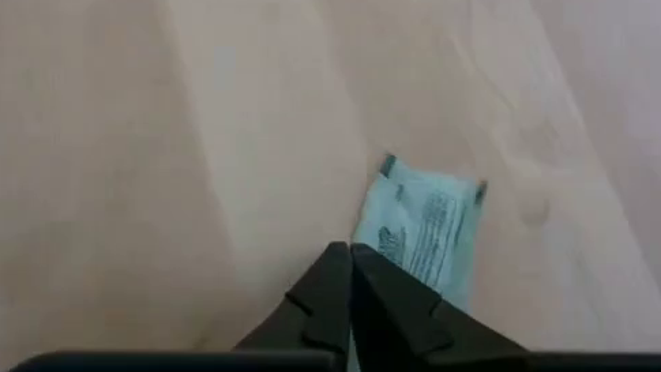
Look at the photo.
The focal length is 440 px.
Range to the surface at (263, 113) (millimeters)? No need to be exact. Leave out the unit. 123
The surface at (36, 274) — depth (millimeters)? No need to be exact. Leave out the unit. 90
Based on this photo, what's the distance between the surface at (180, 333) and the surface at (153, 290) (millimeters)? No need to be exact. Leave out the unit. 11
